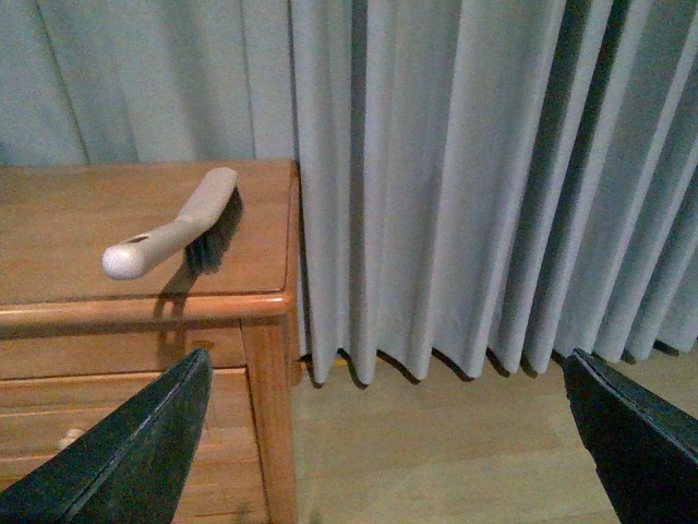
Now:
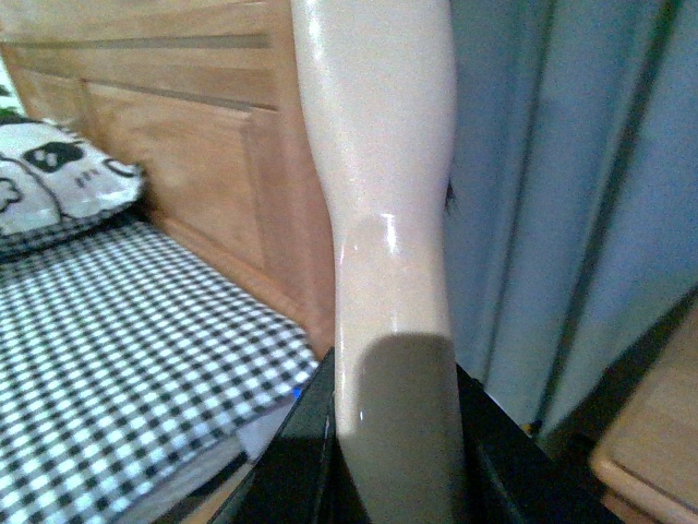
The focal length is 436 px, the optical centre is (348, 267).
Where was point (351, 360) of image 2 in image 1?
moved
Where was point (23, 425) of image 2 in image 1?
out of view
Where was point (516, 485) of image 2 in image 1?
on the gripper
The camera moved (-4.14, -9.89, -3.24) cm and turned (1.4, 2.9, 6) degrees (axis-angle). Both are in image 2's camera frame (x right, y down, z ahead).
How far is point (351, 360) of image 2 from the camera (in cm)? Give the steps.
Same point in image 1: it moved, so can't triangulate
Depth by eye ≈ 7.7 cm
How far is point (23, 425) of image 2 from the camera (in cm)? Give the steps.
Same point in image 1: out of view, so can't triangulate
Depth by eye ≈ 41.9 cm
